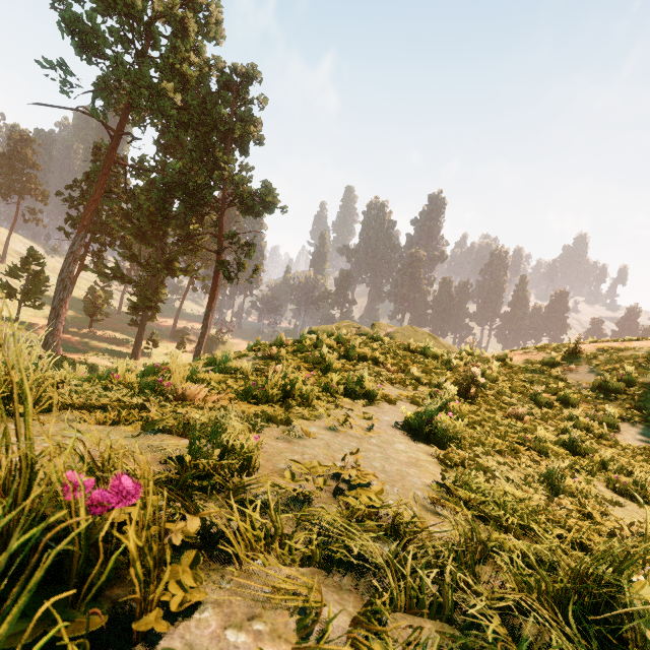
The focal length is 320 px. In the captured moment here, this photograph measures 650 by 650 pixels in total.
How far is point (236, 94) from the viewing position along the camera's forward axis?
31547mm

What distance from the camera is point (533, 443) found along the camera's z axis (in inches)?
191

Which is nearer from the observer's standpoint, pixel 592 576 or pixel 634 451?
pixel 592 576

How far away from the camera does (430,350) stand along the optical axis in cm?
1034

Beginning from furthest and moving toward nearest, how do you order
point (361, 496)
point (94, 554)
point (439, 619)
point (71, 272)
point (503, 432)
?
1. point (71, 272)
2. point (503, 432)
3. point (361, 496)
4. point (439, 619)
5. point (94, 554)

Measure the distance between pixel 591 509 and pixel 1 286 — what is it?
47800 millimetres

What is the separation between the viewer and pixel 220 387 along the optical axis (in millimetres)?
4133

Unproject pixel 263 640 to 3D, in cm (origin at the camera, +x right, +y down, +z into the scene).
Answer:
(-13, 65, 67)

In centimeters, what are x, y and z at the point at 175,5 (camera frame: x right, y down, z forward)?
(-1198, -2555, 2600)

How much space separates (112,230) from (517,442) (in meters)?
49.8

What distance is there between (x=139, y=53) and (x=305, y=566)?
131ft

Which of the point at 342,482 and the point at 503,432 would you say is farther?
the point at 503,432

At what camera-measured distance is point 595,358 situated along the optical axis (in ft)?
38.7

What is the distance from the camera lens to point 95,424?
76.9 inches

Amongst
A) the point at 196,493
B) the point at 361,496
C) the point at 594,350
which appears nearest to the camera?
the point at 196,493

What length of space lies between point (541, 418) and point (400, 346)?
439cm

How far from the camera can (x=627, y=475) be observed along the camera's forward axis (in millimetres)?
5117

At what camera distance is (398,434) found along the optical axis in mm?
3805

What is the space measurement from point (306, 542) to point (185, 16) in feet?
124

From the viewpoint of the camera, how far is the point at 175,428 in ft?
6.68

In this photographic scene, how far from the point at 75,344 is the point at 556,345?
44.2 m

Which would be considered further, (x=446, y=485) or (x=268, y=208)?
(x=268, y=208)

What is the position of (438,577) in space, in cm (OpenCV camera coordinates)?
(39, 86, 111)
